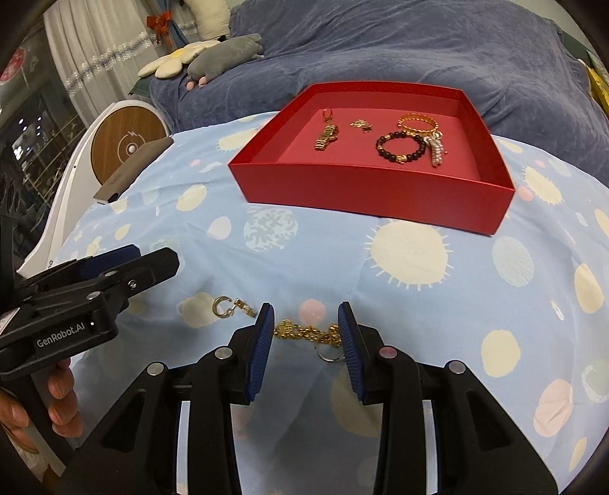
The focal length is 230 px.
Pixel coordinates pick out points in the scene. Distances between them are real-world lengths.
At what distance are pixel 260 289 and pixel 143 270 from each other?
88mm

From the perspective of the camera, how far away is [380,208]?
0.580 feet

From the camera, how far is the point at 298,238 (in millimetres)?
191

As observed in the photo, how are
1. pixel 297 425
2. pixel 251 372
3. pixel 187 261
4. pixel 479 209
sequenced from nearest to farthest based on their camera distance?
pixel 251 372
pixel 297 425
pixel 479 209
pixel 187 261

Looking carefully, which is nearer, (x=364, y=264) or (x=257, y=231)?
(x=364, y=264)

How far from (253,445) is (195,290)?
0.428ft

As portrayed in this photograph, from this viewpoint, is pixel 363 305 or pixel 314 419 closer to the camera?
pixel 314 419

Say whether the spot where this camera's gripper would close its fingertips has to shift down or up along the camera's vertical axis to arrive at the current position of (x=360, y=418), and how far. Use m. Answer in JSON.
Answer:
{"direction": "down", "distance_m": 0.061}

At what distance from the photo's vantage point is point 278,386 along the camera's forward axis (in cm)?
12.5

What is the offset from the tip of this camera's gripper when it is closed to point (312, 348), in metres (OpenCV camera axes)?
(0.004, 0.026, 0.008)

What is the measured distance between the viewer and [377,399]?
6.5cm

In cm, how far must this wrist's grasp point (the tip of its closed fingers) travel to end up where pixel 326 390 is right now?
5.0

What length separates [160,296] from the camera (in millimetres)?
185

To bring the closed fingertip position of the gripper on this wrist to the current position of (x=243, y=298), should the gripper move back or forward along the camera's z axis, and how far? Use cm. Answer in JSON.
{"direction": "forward", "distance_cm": 3.9}

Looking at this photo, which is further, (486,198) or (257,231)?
(257,231)

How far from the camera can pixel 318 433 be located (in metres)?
0.103

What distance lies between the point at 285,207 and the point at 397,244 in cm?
10.7

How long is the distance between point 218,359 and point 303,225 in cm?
14.1

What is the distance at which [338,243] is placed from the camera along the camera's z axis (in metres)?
0.180

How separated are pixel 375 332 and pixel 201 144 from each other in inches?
16.38

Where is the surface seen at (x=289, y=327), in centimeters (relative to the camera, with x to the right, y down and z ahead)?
(-1.0, 5.3, 14.8)

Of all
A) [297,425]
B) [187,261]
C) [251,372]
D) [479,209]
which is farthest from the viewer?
[187,261]

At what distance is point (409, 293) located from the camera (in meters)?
0.144

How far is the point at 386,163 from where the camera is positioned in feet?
0.746

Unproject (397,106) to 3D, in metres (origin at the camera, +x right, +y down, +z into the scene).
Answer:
(0.141, -0.214, 0.292)

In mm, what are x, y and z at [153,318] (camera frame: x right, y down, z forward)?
(-135, 64, 172)

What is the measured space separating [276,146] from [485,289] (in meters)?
0.260
